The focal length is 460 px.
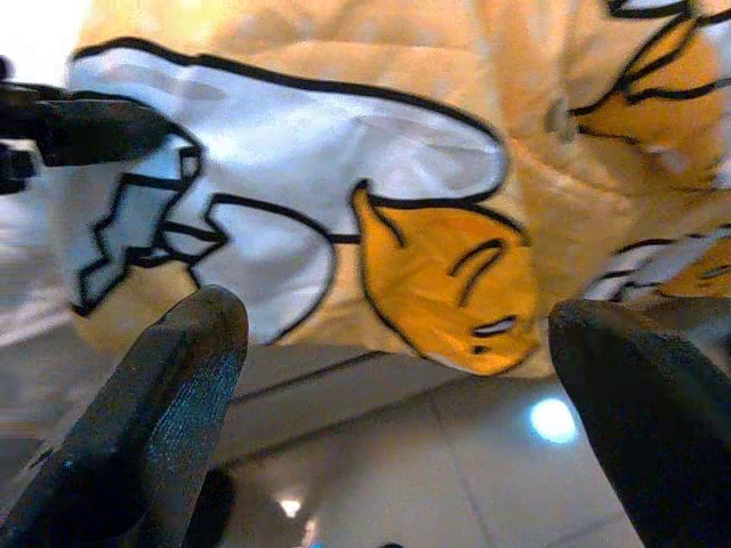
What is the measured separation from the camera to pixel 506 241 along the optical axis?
26.4 cm

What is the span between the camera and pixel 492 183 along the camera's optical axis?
24.7 cm

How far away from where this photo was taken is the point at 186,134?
23.1 centimetres

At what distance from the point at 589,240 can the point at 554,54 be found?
14.6 centimetres

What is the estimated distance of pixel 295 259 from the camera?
0.275 metres

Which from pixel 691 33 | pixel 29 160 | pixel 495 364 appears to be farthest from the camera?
pixel 495 364

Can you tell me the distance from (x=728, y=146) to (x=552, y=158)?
117 millimetres

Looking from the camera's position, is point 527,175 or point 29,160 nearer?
point 29,160

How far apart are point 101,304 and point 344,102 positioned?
175 mm

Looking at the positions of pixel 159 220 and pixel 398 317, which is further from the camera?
pixel 398 317

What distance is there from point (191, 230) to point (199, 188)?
0.024 meters

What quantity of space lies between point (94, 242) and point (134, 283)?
0.031 meters

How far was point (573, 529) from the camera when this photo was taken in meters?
0.631

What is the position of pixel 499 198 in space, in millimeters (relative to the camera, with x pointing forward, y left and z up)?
(251, -73, 40)

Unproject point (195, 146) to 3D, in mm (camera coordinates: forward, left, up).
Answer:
(233, 85, 63)

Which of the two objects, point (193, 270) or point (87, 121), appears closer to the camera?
point (87, 121)

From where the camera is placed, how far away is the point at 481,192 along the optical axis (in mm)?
250

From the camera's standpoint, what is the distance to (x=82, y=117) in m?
0.201

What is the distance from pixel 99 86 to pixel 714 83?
1.052 ft

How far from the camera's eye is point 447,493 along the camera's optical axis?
0.665 metres

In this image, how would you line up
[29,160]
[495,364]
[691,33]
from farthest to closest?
[495,364]
[691,33]
[29,160]

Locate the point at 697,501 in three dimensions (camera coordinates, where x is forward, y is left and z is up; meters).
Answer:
(0.063, -0.045, -0.031)

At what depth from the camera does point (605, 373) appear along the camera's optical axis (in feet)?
0.269
